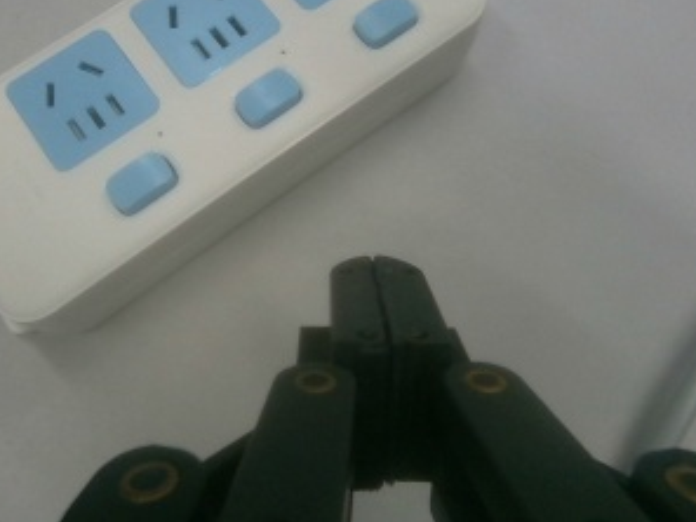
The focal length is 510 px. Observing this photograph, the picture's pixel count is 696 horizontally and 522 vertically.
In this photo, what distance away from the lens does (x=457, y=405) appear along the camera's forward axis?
0.225ft

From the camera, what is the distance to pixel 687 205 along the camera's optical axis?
17.1cm

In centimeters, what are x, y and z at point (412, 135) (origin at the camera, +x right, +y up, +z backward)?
(2.2, 4.2, -17.3)

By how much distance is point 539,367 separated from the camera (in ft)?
0.52

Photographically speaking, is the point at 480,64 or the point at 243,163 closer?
the point at 243,163

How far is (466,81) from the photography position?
0.18 meters

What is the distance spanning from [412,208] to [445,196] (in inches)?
0.46

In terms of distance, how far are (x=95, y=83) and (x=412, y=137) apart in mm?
99

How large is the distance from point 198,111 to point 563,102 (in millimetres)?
122

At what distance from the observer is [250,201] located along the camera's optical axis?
15.2 cm

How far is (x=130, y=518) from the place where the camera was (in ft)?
0.17

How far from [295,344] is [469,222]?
2.68 inches

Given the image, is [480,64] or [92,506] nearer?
[92,506]

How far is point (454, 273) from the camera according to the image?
16.4 centimetres

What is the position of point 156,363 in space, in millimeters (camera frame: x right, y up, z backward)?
(-59, -31, -154)

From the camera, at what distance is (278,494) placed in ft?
0.17

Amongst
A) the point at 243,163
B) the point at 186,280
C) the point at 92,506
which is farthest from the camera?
the point at 186,280

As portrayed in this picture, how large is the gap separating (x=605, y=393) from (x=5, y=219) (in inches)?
7.03

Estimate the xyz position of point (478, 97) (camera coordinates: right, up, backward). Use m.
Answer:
(0.045, 0.056, -0.178)

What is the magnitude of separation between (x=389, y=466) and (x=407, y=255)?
9.1 cm

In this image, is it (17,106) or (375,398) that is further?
(17,106)

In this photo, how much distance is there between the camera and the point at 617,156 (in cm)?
17.4

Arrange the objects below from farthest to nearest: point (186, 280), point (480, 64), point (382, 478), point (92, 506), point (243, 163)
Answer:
point (480, 64), point (186, 280), point (243, 163), point (382, 478), point (92, 506)
